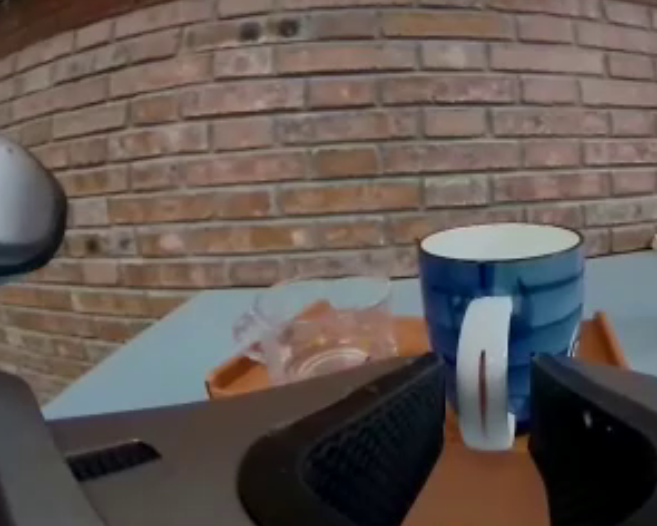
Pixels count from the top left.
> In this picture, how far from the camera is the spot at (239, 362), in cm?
Somewhere near 23.7 cm.
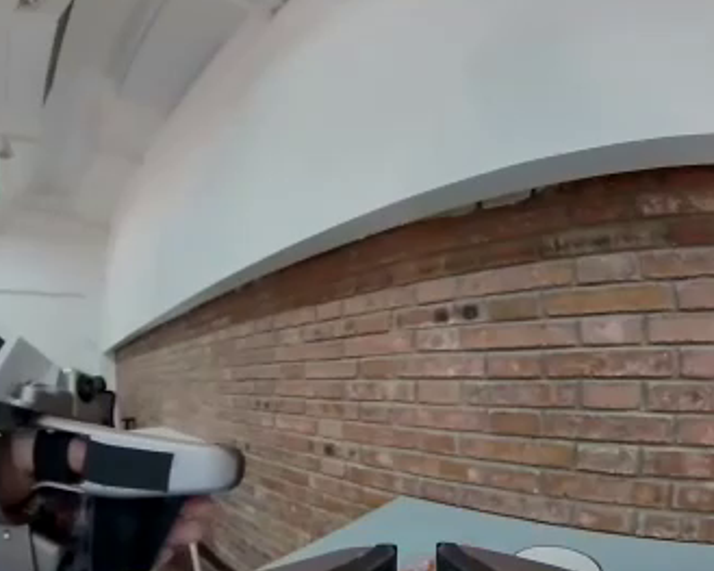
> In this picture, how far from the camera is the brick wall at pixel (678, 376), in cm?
Somewhere near 37.8 cm.
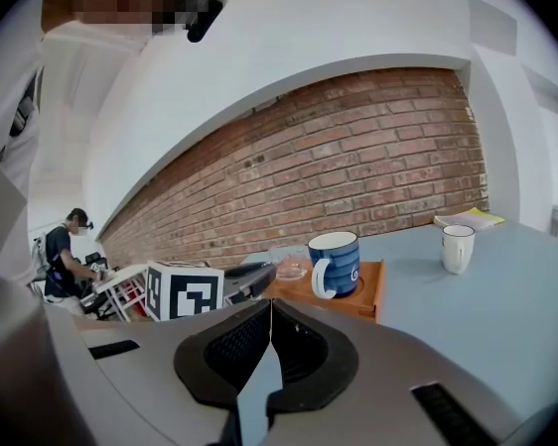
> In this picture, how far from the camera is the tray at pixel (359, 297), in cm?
Somewhere near 19.8 cm.
